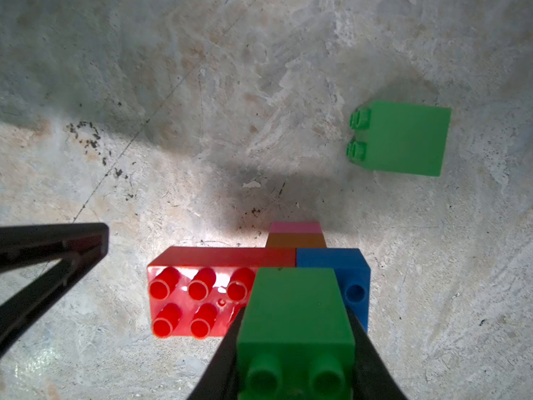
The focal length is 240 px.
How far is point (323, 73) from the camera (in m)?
0.14
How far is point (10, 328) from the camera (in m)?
0.07
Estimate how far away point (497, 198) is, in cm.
14.9
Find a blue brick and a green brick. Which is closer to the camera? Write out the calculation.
Blue brick: at (344, 259), depth ≈ 10.1 cm
Green brick: at (294, 343), depth ≈ 6.1 cm
Depths: 6.1 < 10.1
Answer: green brick
